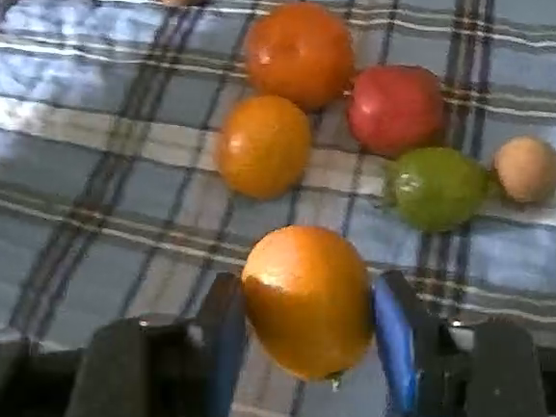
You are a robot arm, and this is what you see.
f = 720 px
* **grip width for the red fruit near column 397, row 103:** 3.2 cm
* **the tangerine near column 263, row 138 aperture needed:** 3.1 cm
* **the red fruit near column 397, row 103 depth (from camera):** 23.1 cm
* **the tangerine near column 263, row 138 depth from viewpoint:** 23.3 cm
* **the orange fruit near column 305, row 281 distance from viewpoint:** 12.5 cm
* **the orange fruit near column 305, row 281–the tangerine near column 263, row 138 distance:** 11.1 cm
